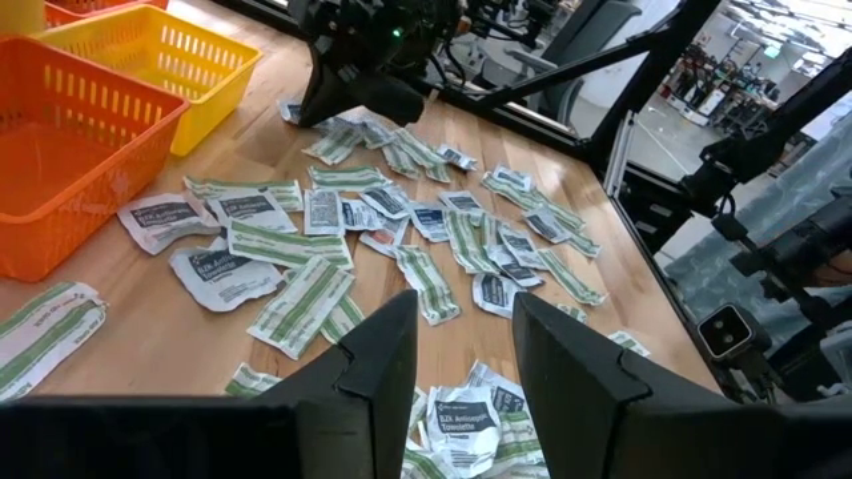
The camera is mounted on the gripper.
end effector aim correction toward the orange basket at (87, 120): 25.9 cm left, 3.4 cm up
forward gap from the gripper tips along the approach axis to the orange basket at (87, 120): 22.4 cm
